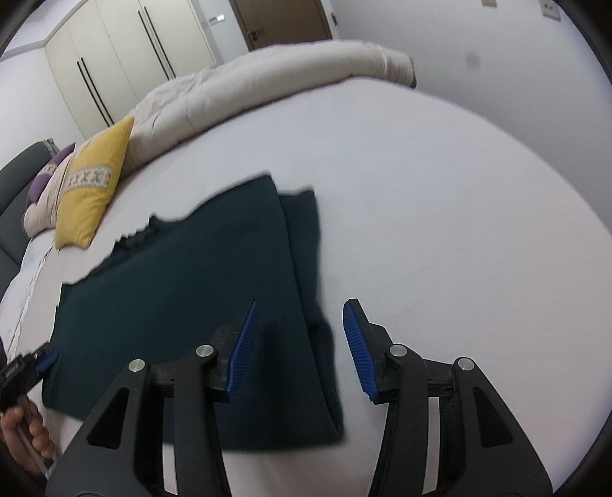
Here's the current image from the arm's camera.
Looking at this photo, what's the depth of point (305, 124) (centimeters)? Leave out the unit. 39.6
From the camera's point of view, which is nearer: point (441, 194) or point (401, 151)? point (441, 194)
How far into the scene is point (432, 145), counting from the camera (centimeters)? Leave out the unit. 25.4
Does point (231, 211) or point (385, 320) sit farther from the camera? point (231, 211)
